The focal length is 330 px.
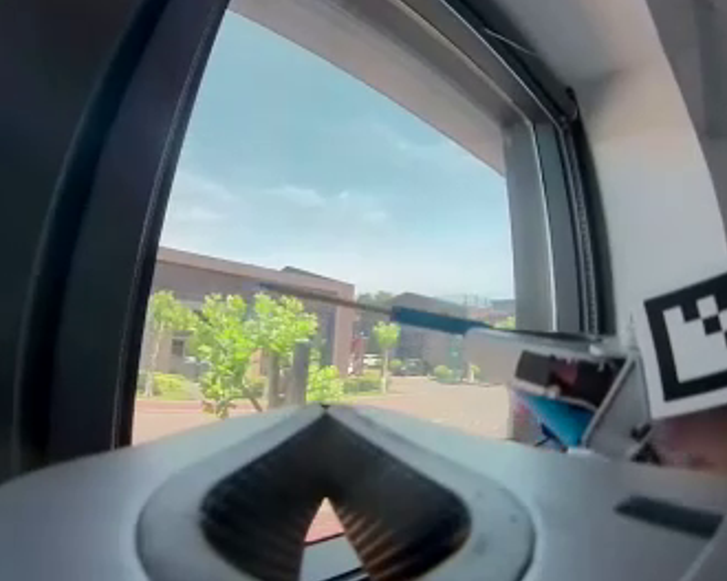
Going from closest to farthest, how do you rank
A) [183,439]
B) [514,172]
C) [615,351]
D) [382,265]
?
[183,439] → [615,351] → [382,265] → [514,172]

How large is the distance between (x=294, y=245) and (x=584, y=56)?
778 millimetres

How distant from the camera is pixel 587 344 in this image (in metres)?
0.169

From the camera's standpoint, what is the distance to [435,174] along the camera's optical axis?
1.956ft

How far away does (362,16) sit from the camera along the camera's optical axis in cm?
46.9

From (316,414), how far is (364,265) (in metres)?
0.410

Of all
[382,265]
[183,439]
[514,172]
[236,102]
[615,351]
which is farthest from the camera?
[514,172]

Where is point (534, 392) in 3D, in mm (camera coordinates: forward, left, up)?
(193, -103, -64)

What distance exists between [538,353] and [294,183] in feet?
1.166

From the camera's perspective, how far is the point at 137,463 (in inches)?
2.54

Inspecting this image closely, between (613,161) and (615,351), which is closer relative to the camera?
(615,351)

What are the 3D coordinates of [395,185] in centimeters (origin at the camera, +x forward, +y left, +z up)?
(53.7, -5.6, 17.4)

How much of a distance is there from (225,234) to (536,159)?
752mm

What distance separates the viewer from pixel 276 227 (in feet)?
1.350

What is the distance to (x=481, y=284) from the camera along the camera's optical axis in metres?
0.681

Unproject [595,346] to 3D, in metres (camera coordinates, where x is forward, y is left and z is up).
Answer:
(0.163, -0.124, -0.033)

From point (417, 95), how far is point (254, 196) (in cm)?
39.2

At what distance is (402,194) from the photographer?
1.789ft

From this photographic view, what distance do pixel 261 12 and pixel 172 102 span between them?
0.360m

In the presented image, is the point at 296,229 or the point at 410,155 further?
the point at 410,155

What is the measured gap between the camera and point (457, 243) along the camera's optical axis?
0.632 metres

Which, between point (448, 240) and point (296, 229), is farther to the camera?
point (448, 240)

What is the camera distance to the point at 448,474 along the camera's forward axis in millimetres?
74
